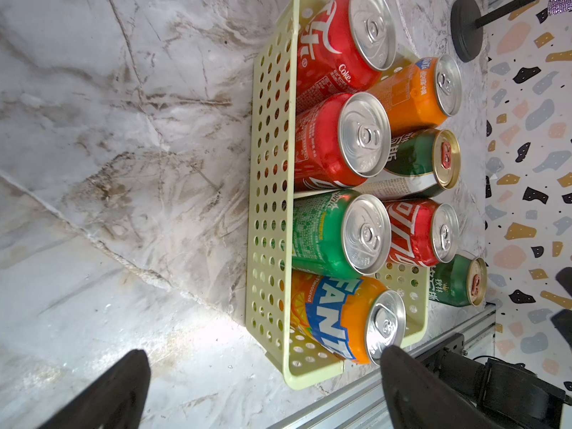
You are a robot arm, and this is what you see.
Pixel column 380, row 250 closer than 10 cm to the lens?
No

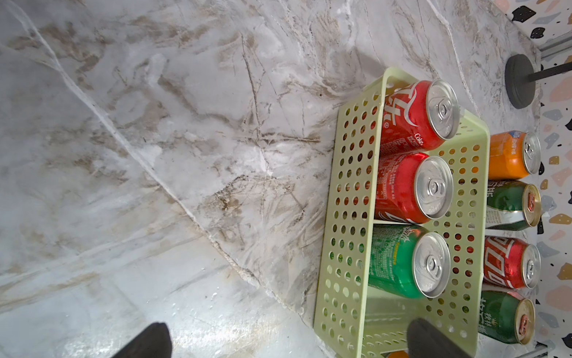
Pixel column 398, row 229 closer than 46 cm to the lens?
Yes

